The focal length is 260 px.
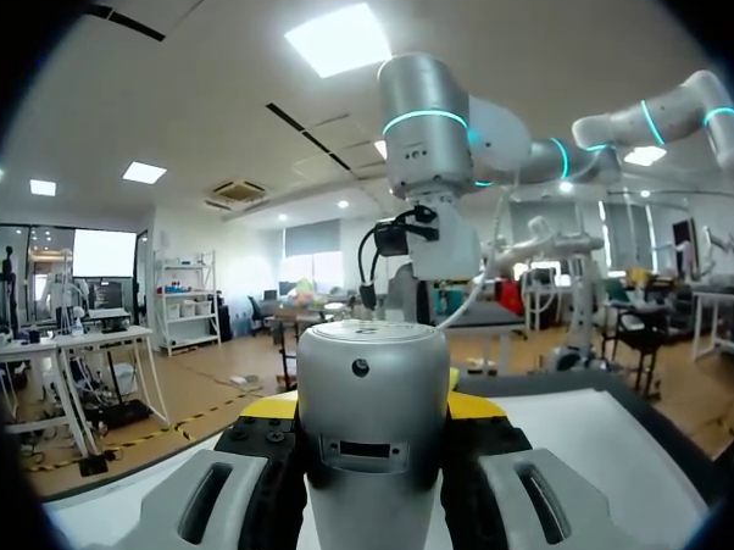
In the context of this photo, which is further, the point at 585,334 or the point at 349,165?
the point at 349,165

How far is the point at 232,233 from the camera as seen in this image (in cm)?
498.1

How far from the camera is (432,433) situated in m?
0.069

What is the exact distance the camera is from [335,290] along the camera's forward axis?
203.94 inches

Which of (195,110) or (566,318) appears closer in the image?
(195,110)

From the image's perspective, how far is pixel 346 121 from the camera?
2.328 metres

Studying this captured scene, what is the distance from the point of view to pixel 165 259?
3459mm

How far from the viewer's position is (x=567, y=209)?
12.567ft

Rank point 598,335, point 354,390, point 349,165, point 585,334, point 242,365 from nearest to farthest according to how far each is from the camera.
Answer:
1. point 354,390
2. point 585,334
3. point 598,335
4. point 242,365
5. point 349,165

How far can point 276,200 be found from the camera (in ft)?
14.119

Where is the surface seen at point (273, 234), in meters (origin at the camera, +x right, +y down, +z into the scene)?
(-2.249, -0.976, 5.904)

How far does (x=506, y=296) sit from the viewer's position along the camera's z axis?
340.1 cm

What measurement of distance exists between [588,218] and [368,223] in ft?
15.039

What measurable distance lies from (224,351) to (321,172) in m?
3.184

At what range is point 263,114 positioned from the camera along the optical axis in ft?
6.544

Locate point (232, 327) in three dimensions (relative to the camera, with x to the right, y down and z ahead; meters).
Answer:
(-2.812, 1.065, 4.782)

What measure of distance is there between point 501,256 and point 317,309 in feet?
4.924

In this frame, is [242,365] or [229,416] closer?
[229,416]

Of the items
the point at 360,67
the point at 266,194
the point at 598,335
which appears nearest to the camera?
the point at 360,67

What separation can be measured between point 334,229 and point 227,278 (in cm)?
247.7

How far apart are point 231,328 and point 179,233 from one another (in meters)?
2.189

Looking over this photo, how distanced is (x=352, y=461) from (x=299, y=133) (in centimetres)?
297.0

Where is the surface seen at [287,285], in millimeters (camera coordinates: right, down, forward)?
(-1731, 231, 5418)
